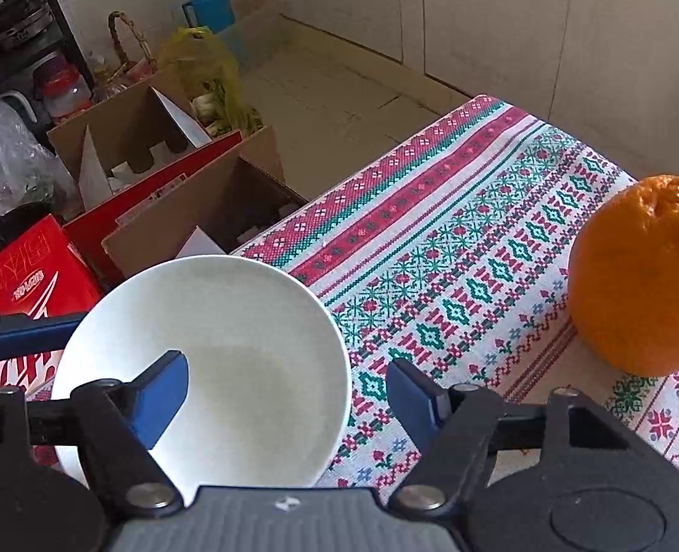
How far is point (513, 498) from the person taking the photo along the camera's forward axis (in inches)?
2.22

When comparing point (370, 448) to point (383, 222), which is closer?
point (370, 448)

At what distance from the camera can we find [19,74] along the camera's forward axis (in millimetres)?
969

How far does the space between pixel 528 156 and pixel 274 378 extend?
8.49 inches

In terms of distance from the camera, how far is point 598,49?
694 millimetres

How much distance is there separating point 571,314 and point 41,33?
1392mm

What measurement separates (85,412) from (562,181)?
27.7 cm

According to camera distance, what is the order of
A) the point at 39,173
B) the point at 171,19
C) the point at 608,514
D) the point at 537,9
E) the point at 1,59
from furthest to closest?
the point at 171,19
the point at 1,59
the point at 39,173
the point at 537,9
the point at 608,514

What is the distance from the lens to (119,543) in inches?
1.81

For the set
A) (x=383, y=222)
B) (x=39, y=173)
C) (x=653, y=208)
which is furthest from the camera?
(x=39, y=173)

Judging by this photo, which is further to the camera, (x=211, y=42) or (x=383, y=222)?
(x=211, y=42)

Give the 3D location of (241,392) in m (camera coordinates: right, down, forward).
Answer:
(-0.035, 0.043, 0.163)

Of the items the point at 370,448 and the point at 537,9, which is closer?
the point at 370,448

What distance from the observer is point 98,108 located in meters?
0.778

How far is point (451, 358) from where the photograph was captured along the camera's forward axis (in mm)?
205

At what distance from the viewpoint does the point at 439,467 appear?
65 millimetres

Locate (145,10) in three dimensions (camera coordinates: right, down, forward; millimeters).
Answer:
(-635, -899, 1262)

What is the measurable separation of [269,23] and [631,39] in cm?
116.4

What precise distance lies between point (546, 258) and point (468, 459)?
0.627 ft

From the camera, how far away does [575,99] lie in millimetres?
816

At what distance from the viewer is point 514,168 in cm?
26.9

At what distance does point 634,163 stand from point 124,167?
1079mm

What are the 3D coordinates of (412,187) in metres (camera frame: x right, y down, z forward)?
(0.043, -0.051, 0.265)
